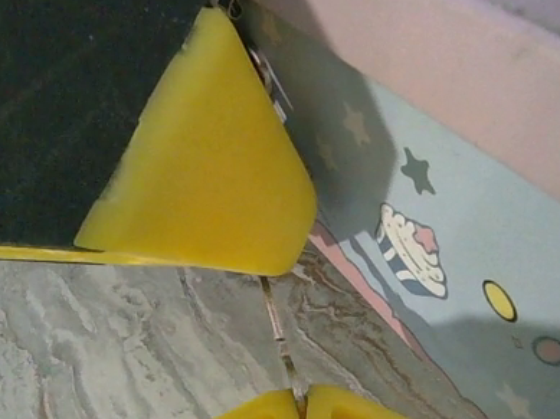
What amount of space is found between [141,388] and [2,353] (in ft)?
0.18

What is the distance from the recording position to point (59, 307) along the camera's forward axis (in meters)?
0.19

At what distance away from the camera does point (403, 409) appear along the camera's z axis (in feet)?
0.47

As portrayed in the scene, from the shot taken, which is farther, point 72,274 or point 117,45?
point 72,274

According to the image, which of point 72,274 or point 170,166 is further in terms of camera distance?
point 72,274

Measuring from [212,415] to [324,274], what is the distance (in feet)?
0.17

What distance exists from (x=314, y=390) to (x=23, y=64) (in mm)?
64

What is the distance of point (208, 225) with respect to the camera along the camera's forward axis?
86 millimetres

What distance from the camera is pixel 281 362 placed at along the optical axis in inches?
6.18

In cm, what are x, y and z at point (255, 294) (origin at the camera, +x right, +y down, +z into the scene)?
(-0.7, 2.6, 17.0)

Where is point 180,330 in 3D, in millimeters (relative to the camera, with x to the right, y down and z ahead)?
(-30, 36, 171)

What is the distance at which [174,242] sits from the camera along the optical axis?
80 millimetres

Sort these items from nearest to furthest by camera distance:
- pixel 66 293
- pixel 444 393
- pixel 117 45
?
pixel 117 45
pixel 444 393
pixel 66 293

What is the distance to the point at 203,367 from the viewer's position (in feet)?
0.53

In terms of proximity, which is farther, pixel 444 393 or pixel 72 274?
pixel 72 274

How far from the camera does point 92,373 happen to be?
171mm

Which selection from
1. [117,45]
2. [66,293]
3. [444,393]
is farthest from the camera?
[66,293]

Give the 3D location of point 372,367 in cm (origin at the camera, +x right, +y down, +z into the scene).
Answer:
(2.5, 4.2, 14.9)

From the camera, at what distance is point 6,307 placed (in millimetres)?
193

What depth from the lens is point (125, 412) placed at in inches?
6.37

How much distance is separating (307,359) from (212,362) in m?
0.03

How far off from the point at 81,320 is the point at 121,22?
141mm

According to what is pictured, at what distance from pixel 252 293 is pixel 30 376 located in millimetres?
74
